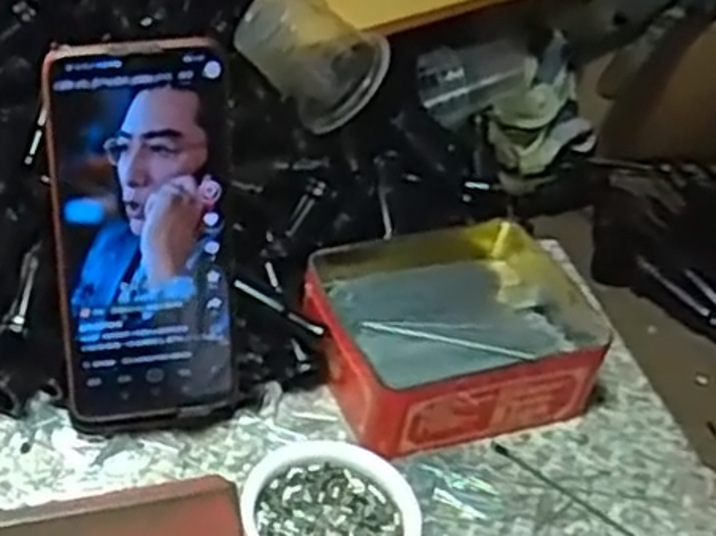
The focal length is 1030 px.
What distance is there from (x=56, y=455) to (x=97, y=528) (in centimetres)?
5.8

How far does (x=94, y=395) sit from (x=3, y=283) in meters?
0.07

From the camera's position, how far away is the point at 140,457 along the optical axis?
1.550 feet

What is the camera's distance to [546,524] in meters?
0.48

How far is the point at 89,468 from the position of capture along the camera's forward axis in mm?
461

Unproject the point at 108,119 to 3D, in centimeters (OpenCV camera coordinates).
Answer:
(-10.6, -6.3, 42.5)

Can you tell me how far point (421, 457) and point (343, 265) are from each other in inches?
4.29

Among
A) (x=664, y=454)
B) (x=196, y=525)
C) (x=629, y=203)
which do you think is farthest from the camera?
(x=629, y=203)

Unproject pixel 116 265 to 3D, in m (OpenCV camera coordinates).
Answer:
(-0.106, -0.001, 0.442)

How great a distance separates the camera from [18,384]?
481 mm

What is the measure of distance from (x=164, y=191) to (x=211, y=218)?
25 millimetres

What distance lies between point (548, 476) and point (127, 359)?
0.20 metres

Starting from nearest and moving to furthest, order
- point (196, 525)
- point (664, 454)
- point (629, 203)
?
point (196, 525), point (664, 454), point (629, 203)

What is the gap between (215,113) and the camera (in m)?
0.44

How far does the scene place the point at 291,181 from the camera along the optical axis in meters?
0.57

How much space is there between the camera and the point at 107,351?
453 millimetres

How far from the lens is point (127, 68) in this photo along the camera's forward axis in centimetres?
42.3

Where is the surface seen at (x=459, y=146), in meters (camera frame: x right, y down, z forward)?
(0.061, -0.078, 0.697)

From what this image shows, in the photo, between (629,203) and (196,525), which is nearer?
(196,525)

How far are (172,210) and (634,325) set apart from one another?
31.4 centimetres

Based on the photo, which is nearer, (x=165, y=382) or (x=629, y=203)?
(x=165, y=382)

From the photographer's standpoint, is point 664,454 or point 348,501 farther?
point 664,454

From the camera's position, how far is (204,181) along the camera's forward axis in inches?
17.56
